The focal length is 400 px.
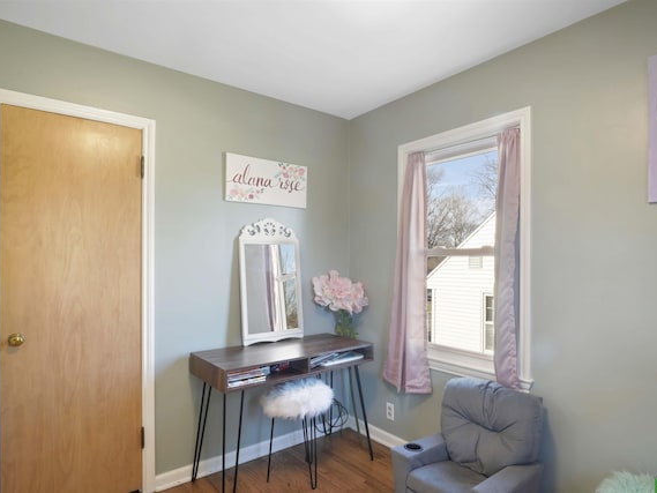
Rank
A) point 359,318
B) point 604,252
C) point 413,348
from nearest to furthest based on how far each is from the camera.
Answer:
point 604,252, point 413,348, point 359,318

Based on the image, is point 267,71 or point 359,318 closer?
point 267,71

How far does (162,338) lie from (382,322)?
1.55m

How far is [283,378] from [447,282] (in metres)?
1.25

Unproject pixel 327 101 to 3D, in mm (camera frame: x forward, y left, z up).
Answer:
(3019, 6, 1092)

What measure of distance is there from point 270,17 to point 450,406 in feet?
7.36

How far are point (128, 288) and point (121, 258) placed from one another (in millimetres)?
177

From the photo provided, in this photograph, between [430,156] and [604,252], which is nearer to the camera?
[604,252]

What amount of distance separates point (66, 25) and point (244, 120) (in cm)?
108

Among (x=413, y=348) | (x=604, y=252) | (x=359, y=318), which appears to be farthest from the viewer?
(x=359, y=318)

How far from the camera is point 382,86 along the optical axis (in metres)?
2.74

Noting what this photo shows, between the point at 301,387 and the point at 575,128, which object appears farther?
the point at 301,387

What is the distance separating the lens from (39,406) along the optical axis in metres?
2.10

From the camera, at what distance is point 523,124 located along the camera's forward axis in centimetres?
217

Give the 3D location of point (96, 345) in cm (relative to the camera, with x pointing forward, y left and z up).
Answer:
(226, 128, -55)

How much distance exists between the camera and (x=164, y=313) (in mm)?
2471

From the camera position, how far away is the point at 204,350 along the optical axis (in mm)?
2620

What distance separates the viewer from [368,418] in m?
3.16

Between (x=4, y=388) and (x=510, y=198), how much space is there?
2.78 metres

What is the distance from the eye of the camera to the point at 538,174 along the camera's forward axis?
2118 mm

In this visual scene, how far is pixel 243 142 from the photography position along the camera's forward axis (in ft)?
9.23

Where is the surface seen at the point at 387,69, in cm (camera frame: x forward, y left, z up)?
(250, -37, 110)

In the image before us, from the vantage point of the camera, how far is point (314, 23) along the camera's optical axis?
202 cm
